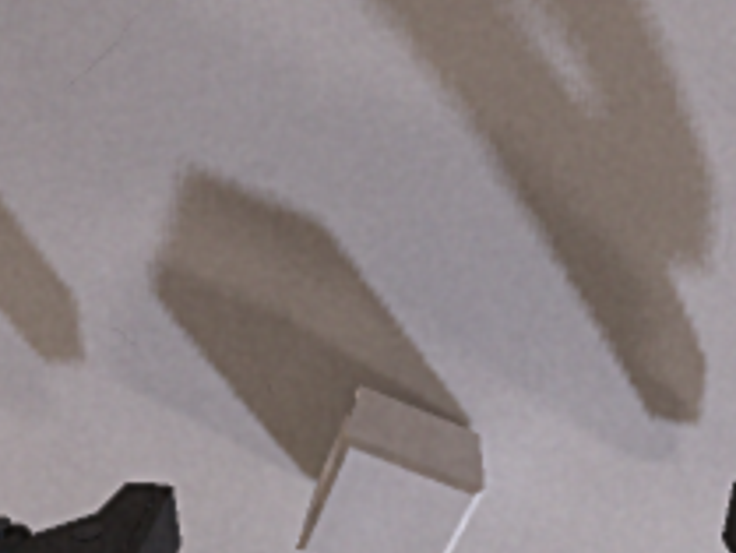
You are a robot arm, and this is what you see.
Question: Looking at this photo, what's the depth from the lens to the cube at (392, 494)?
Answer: About 11.4 cm.

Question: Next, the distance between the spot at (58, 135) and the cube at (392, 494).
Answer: Looks like 8.3 cm.

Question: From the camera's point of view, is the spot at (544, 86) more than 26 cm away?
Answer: no

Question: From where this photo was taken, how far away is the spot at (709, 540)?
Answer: 13.6 cm or so.

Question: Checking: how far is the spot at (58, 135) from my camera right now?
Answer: 12.9 cm from the camera.

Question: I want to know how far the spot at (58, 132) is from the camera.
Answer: About 12.9 cm from the camera.

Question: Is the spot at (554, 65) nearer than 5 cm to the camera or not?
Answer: no

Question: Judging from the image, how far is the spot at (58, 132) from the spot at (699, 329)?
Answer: It's about 11.6 cm.

